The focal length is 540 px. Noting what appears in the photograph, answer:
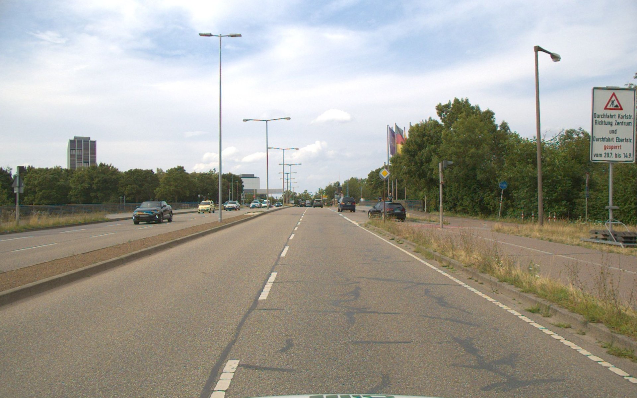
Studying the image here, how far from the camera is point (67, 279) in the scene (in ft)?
30.6

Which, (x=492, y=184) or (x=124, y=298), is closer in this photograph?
(x=124, y=298)

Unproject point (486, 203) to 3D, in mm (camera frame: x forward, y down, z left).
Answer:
(44510, 598, -13559)

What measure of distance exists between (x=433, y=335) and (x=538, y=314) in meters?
2.02

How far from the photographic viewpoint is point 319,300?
8.20 m

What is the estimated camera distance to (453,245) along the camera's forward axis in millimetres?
12988

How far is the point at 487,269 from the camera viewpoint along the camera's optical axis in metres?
10.4

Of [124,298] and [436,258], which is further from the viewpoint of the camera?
[436,258]

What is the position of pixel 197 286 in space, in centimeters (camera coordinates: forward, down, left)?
(936, 151, 220)

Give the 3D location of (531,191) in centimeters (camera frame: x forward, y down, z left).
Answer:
(3735, -25, -1451)

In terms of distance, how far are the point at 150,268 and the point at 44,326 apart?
17.4 feet

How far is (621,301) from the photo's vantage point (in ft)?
24.6

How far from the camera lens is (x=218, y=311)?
7.35m

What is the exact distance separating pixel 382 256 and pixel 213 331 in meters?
8.65

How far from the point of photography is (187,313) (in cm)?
725

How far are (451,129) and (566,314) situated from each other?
38259 mm

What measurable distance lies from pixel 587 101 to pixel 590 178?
27.6m

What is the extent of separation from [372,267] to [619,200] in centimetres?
2739

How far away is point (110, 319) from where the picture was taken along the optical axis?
272 inches

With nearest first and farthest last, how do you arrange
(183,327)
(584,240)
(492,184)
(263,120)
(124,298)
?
(183,327)
(124,298)
(584,240)
(492,184)
(263,120)

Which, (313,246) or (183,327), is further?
(313,246)

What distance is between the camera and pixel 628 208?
33.0 meters

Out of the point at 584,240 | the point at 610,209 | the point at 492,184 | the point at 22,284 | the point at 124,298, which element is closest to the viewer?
the point at 124,298
